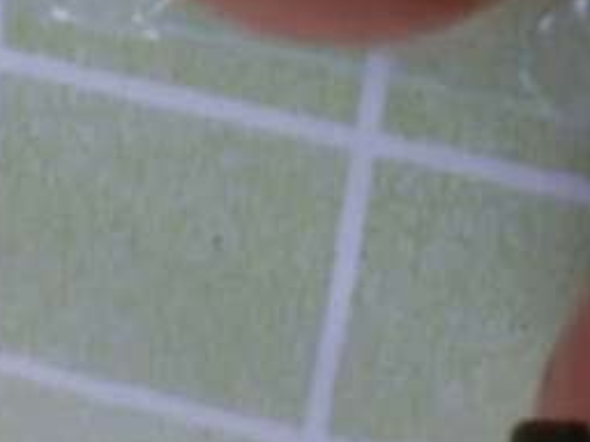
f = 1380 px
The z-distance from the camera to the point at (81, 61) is 0.165 metres.
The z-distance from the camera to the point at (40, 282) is 0.177 metres.
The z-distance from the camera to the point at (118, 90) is 0.165 metres.
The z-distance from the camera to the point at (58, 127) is 0.169 metres.
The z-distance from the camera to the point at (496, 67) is 0.153 metres.
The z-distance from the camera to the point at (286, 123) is 0.162 metres.
